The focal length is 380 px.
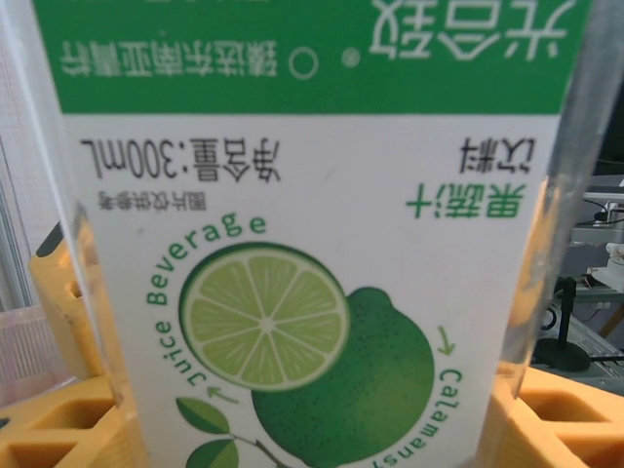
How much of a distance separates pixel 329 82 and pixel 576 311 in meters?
1.278

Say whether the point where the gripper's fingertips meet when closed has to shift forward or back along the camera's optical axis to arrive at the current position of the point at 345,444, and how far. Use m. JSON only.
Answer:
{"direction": "back", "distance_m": 0.037}

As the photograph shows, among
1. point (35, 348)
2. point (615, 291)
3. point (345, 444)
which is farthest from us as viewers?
point (615, 291)

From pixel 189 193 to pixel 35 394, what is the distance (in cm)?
73.6

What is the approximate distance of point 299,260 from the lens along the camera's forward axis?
0.148 ft

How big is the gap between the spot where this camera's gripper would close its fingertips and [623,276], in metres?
1.403

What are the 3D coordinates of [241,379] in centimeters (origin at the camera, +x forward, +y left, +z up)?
(5.2, 0.9, -2.1)

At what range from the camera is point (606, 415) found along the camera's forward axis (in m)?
0.060

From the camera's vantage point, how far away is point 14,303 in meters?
0.759

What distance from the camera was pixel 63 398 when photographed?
0.068 meters

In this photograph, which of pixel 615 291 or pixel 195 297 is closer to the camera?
pixel 195 297

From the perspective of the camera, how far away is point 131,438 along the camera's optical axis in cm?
5.8

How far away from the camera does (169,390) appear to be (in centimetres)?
5.2

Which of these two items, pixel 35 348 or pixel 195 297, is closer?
pixel 195 297

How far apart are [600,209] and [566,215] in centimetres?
94.3

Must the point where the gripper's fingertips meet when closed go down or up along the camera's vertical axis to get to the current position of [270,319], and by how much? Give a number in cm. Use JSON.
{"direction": "up", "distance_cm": 2.3}

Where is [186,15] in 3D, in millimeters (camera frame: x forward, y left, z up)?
(35, 11, 20)

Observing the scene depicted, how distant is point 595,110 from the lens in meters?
0.041

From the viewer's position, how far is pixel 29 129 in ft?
2.215

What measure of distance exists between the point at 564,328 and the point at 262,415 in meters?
1.025

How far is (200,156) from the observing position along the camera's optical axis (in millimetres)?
41

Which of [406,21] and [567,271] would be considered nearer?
[406,21]

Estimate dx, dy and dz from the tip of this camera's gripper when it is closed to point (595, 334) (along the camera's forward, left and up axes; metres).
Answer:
(0.837, -0.711, -0.222)

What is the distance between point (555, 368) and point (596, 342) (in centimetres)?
17.6

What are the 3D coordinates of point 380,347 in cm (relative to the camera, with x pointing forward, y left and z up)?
(5.0, -1.0, -1.5)

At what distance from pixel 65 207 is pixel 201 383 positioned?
2.9 cm

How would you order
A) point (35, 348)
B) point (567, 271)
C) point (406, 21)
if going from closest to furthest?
point (406, 21) → point (35, 348) → point (567, 271)
